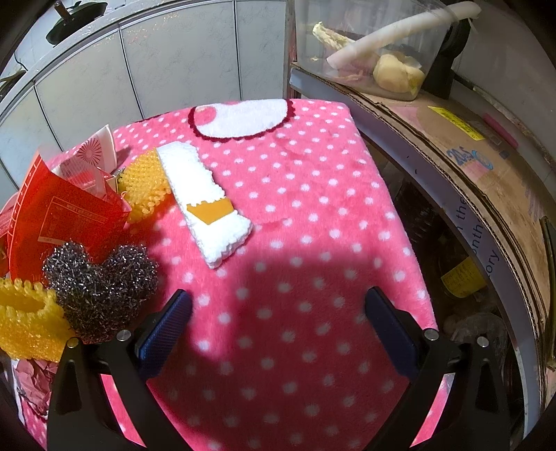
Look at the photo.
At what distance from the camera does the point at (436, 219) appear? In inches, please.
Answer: approx. 15.4 inches
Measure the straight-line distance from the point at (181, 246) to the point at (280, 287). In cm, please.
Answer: approx. 6.8 centimeters
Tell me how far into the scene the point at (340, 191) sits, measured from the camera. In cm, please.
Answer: approx. 15.1 centimeters
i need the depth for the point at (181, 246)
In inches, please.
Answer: approx. 5.0 inches
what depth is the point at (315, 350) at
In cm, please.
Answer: approx. 9.4 centimeters
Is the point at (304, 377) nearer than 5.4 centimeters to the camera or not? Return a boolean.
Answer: false
